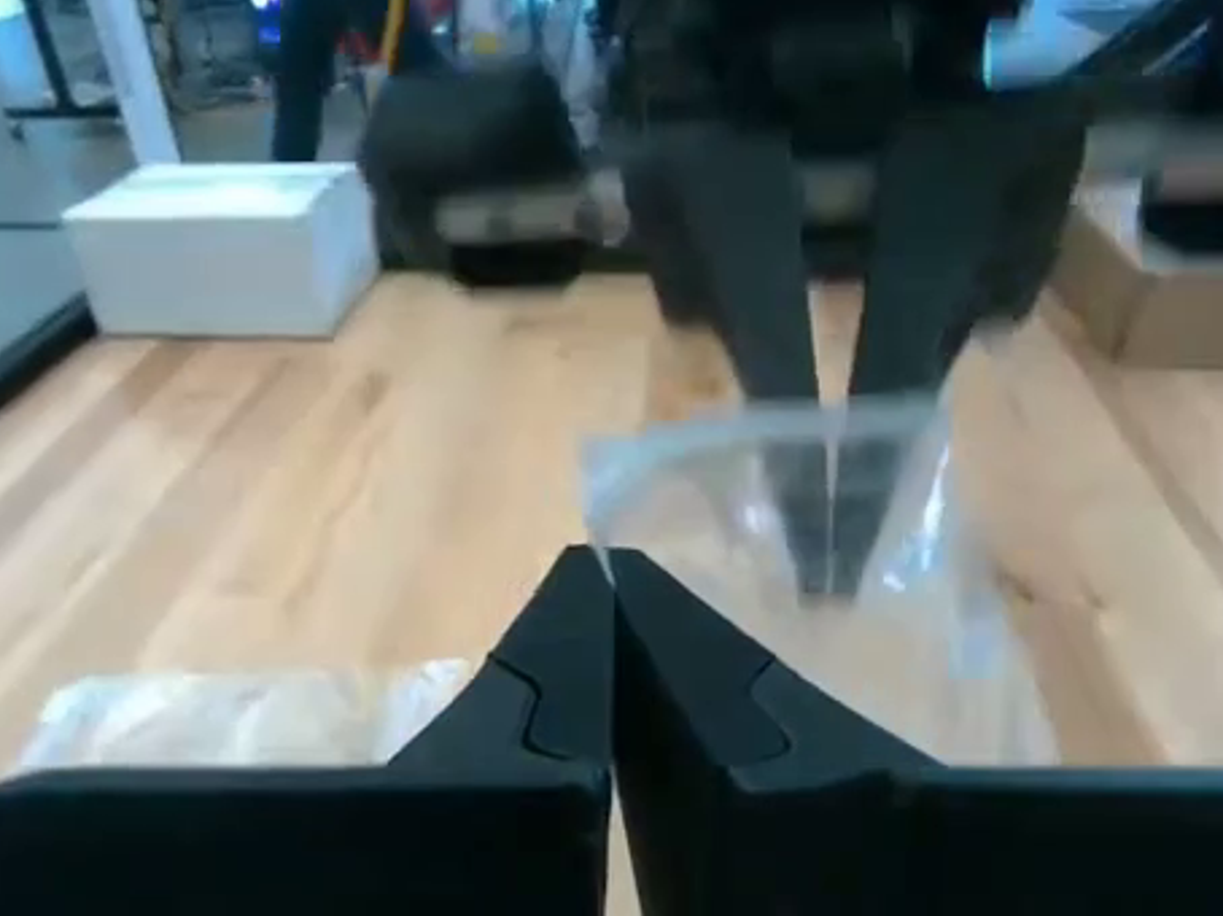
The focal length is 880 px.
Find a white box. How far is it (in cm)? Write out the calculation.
Position in the image: (227, 251)
Edges: (74, 250), (375, 250)
Apparent size = 375 − 74 = 301 px
True size ≈ 18.4 cm
Depth = focal length × true size / apparent size = 880 × 18.4 / 301 = 53.8 cm
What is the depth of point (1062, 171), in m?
0.140
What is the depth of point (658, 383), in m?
0.469
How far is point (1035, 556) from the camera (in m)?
0.343
